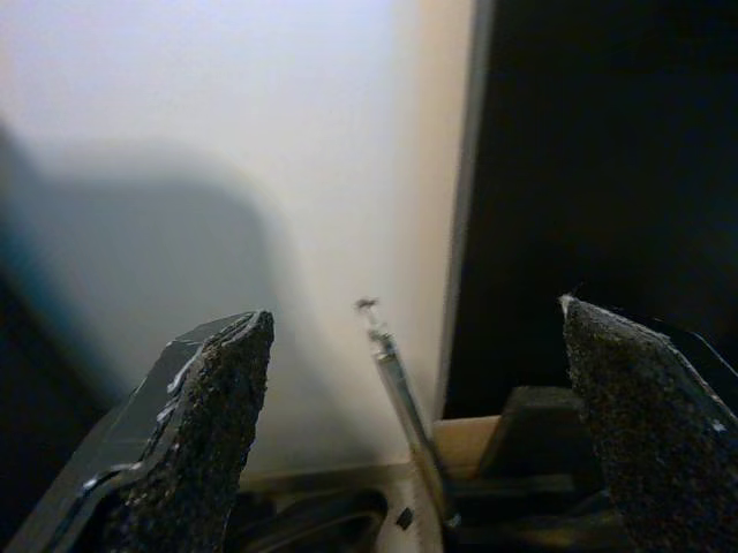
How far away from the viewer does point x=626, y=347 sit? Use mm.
81 millimetres
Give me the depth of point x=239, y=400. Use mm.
88 millimetres
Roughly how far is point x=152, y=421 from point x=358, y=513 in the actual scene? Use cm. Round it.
83 centimetres
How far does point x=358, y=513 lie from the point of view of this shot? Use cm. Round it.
80 centimetres
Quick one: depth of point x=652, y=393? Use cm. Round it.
7 centimetres
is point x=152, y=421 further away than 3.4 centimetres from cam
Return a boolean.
true
